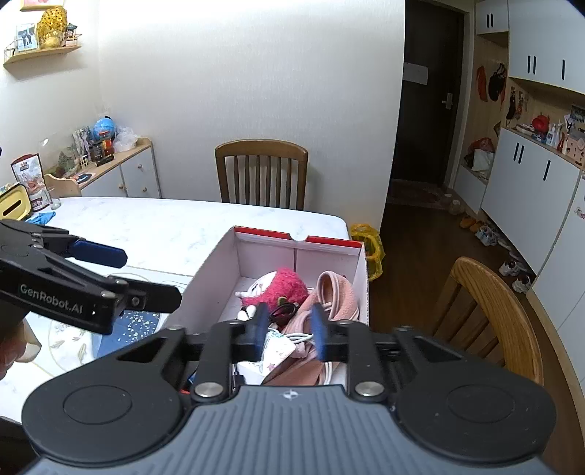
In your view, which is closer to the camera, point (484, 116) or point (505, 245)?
point (505, 245)

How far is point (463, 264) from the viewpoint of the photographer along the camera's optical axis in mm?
521

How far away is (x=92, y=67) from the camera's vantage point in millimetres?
1005

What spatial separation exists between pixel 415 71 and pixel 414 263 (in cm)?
198.9

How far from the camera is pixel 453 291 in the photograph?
0.555 m

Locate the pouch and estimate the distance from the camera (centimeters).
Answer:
(278, 345), 27.6 centimeters

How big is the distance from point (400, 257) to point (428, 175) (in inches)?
61.04

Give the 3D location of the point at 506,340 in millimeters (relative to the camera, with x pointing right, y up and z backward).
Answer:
(406, -183, -372)

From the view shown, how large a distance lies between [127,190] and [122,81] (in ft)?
2.174

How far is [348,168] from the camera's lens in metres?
1.314

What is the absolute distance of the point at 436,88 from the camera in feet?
7.296

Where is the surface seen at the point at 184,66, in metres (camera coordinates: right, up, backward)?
(-0.530, 0.883, -1.082)

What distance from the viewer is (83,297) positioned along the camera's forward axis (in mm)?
105

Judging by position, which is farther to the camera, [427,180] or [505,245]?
[427,180]

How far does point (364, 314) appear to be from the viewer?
0.296m

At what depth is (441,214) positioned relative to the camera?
230.6cm

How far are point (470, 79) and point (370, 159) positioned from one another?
2015 millimetres

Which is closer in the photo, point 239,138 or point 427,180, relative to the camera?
point 239,138
